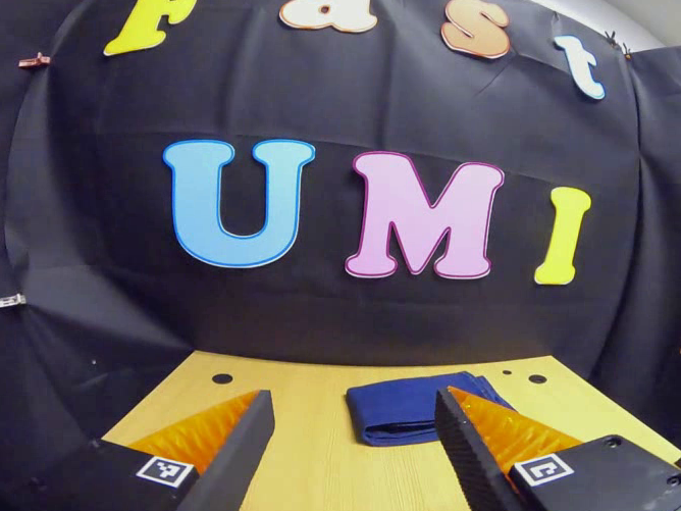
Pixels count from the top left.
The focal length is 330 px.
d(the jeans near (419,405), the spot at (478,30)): 113.1 cm
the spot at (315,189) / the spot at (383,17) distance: 58.0 cm
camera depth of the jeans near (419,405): 64.1 cm
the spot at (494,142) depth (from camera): 72.2 cm
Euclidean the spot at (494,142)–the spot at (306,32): 59.1 cm
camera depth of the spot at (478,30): 65.6 cm
